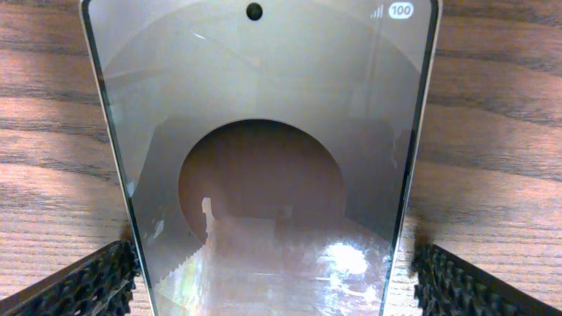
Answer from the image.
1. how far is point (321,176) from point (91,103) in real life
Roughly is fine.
About 7 cm apart.
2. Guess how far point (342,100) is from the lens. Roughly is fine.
Maybe 7 cm.
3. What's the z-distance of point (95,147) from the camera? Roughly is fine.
8 cm, roughly.
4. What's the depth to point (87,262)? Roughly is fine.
Somewhere near 8 cm.
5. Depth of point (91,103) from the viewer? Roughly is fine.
8 cm from the camera.
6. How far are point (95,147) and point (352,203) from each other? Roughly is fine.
It's about 8 cm.
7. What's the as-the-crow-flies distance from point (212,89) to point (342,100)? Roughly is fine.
Close to 3 cm.
